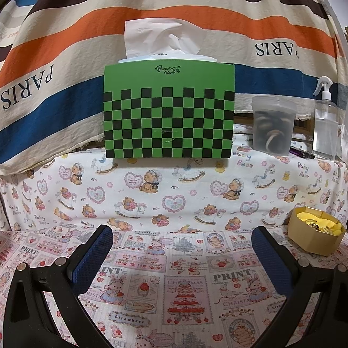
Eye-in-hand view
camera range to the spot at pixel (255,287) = 0.150 m
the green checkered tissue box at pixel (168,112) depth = 0.194 m
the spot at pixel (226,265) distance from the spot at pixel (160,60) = 0.287 m
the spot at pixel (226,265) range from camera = 0.197 m
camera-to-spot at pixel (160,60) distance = 0.169 m
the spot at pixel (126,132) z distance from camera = 0.202 m
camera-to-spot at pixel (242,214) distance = 0.265 m
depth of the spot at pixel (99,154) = 0.241 m
